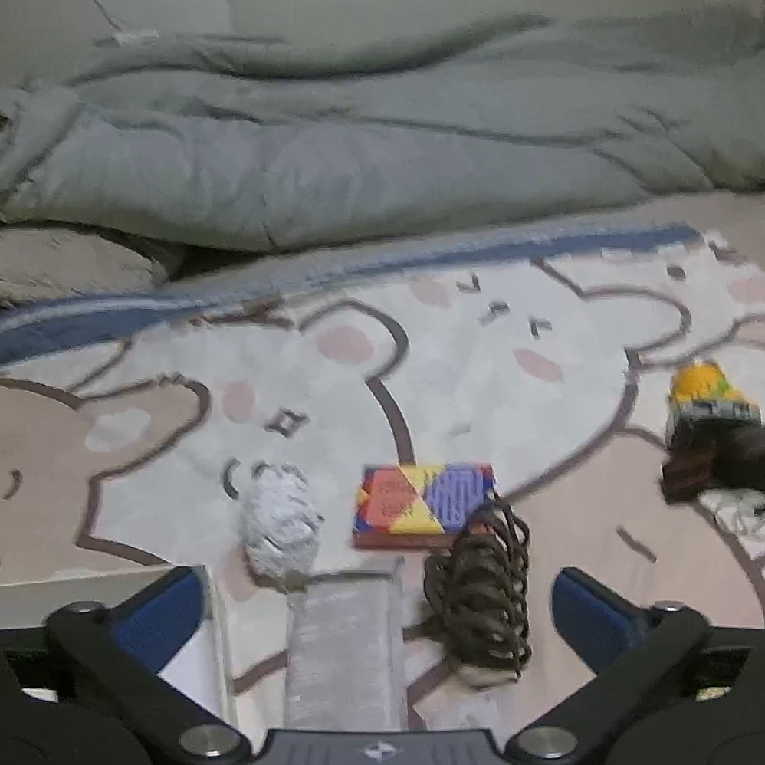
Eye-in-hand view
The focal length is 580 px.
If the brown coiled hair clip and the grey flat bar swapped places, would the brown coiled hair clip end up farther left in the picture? yes
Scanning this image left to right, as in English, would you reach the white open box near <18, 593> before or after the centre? before
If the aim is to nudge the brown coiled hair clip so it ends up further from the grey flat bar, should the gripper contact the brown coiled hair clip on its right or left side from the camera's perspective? left
